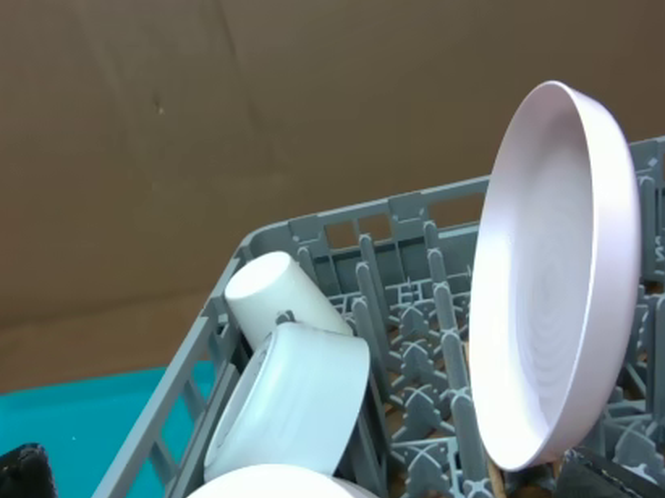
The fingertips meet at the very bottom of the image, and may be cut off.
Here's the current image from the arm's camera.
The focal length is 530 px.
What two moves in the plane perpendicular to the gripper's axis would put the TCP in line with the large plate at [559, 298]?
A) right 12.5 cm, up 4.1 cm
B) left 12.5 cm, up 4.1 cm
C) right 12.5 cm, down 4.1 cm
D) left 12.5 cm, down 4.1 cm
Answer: C
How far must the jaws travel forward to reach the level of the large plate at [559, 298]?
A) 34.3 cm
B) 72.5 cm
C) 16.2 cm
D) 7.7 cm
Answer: C
